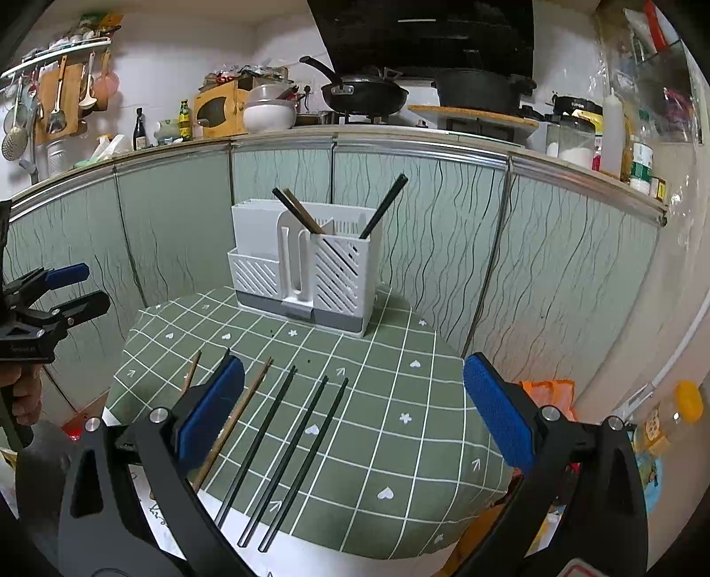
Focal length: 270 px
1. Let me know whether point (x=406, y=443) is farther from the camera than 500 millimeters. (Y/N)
N.
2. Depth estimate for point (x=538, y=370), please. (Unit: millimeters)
607
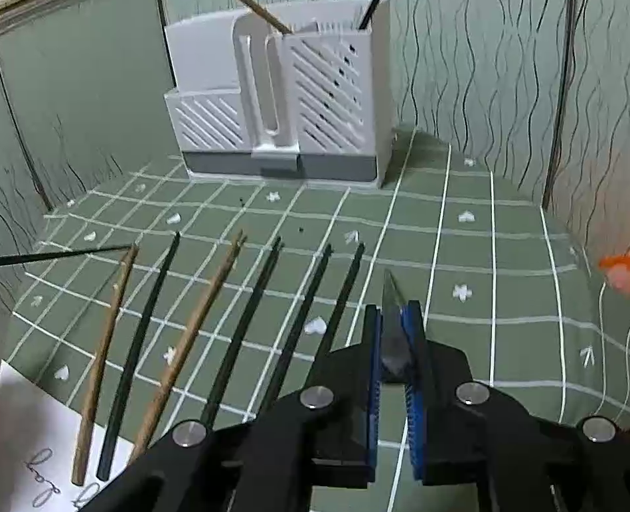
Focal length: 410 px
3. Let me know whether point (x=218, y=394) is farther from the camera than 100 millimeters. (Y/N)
Y.
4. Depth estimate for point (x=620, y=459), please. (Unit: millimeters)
52
